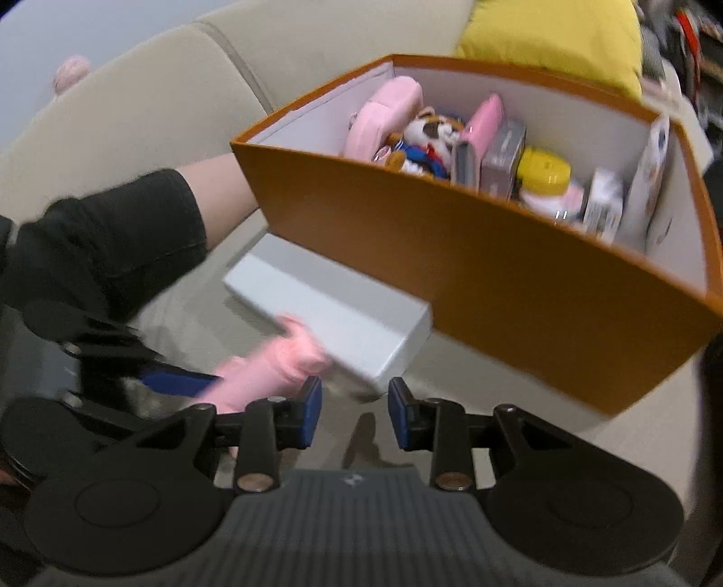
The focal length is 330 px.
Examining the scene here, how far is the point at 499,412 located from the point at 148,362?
0.598 ft

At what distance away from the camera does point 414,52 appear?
0.546 meters

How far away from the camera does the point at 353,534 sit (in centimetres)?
4.2

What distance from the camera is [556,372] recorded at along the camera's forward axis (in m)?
0.165

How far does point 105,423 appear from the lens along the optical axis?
0.114 metres

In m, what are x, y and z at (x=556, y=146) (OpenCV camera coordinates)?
(0.188, -0.147, 0.250)

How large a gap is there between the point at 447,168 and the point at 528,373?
17.7 cm

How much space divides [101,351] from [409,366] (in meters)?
0.188

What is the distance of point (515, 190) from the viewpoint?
0.262 m

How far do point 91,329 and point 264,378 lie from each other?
0.362 feet

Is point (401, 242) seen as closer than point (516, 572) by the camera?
No

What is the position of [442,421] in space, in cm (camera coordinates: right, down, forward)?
(2.3, 3.1, 8.5)

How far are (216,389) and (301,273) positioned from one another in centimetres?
10.0

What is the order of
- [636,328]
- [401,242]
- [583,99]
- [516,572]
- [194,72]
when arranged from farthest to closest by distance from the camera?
[194,72] → [583,99] → [401,242] → [636,328] → [516,572]

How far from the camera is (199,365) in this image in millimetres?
255

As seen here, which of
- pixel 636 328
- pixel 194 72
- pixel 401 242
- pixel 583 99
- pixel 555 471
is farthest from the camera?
pixel 194 72

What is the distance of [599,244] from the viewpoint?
94mm

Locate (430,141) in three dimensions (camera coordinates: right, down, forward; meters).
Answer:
(0.066, -0.143, 0.268)

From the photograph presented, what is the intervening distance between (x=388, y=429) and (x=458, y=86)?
0.305 m

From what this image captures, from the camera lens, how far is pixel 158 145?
1.092 feet

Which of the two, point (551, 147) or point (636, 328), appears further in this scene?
point (551, 147)

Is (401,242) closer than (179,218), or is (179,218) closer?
(401,242)

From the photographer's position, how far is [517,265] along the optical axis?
13.0cm
